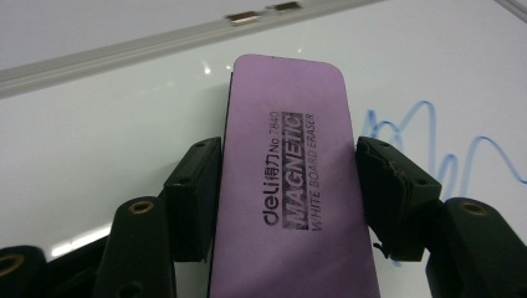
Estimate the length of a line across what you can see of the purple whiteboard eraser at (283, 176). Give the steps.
True size ~ 4.4 cm
Opposite edges: (223, 176), (357, 176)
Size in pixels = 357 - 223 = 134 px
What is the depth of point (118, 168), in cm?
11.9
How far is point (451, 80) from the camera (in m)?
0.176
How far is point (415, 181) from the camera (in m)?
0.068
